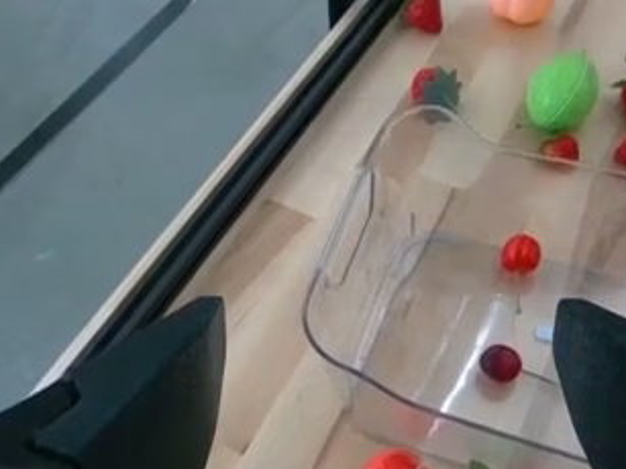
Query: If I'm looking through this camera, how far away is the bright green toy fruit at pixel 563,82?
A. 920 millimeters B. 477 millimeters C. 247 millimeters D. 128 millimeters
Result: B. 477 millimeters
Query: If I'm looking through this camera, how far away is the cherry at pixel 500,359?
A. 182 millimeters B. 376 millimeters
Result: B. 376 millimeters
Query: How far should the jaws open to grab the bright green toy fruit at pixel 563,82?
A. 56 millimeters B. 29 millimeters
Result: A. 56 millimeters
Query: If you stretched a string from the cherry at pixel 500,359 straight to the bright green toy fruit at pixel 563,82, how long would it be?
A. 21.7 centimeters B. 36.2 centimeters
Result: A. 21.7 centimeters
